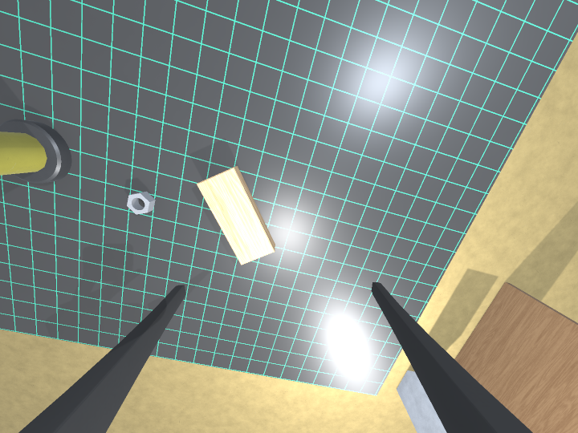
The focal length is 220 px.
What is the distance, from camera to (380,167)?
1.175 feet

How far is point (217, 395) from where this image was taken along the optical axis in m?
1.484

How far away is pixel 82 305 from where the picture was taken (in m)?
0.417

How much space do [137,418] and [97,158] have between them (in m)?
2.055

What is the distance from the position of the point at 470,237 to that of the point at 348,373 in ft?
3.714

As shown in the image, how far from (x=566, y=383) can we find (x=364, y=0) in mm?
1652

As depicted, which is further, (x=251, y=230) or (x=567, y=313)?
(x=567, y=313)

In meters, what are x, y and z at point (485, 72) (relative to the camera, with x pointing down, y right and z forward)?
(-0.213, 0.290, 0.322)

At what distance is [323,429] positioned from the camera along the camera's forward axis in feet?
5.316

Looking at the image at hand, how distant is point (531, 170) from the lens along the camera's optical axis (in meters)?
1.094

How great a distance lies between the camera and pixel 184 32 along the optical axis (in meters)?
0.296

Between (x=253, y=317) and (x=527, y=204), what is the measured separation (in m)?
1.527

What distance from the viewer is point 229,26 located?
0.295 metres

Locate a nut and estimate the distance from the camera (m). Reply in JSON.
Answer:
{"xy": [136, 205], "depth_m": 0.356}

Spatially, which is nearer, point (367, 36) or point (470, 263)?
point (367, 36)

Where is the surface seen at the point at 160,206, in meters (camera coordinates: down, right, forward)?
(-0.017, -0.214, 0.365)

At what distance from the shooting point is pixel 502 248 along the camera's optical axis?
1220 mm

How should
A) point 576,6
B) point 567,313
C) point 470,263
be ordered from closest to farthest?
point 576,6
point 470,263
point 567,313

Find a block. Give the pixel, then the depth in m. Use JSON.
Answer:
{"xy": [238, 215], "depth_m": 0.341}
